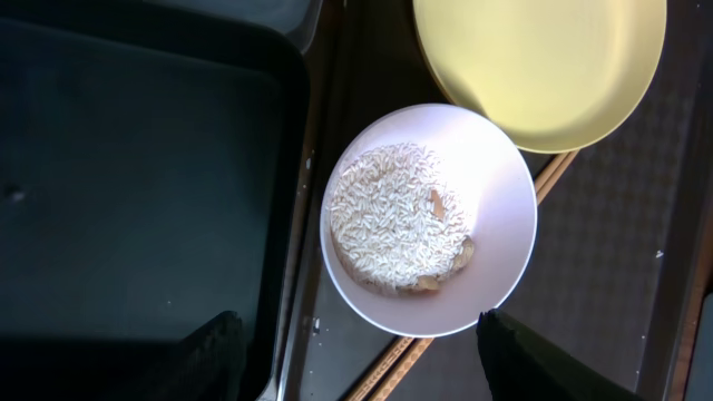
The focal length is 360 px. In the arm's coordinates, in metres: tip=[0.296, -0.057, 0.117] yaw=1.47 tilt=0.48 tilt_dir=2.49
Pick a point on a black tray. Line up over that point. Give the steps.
Black tray: pixel (154, 94)
Going straight down, the gripper lands at: (301, 247)
Gap right in the image ≈ -0.078 m
Gap up in the image ≈ 0.085 m
Image right, in the arm's axes = (cos(yaw), sin(yaw)) = (cos(1.47), sin(1.47)) = (0.101, 0.995)
Image up, in the arm's axes = (-sin(yaw), cos(yaw)) = (-0.995, 0.101)
Move = gap right × image right + gap up × image up = -0.078 × (0.101, 0.995) + 0.085 × (-0.995, 0.101) = (-0.092, -0.069) m
Goal = tip + move = (0.296, -0.057) + (-0.092, -0.069) = (0.204, -0.126) m
Length of the move = √((-0.092)² + (-0.069)²) = 0.115 m
Lined up before the move (within 0.02 m)? 0.115 ≥ 0.02, so no
